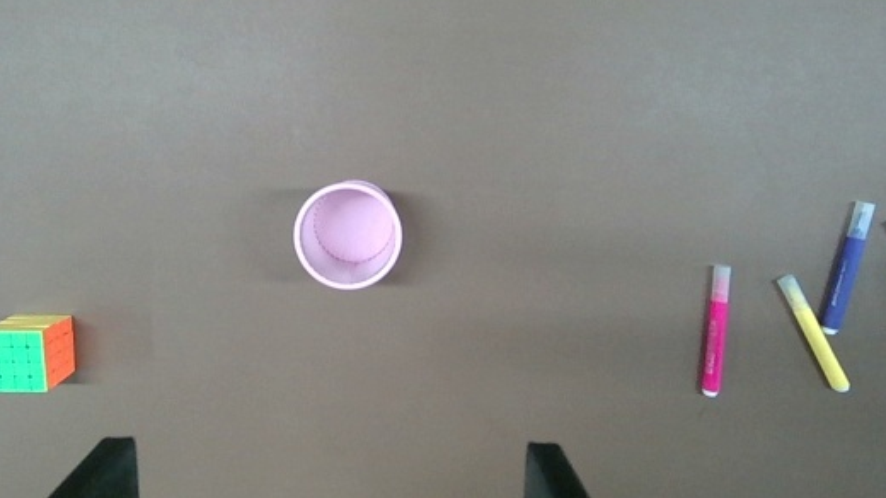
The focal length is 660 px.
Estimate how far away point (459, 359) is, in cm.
66.5
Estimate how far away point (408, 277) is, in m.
0.66
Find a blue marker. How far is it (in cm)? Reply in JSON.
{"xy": [842, 277], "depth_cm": 63.5}
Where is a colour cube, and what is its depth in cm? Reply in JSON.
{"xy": [29, 355], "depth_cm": 61.4}
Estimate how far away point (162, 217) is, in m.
0.65
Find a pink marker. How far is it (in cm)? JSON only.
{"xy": [721, 273], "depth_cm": 64.5}
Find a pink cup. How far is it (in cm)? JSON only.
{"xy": [346, 234], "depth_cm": 64.3}
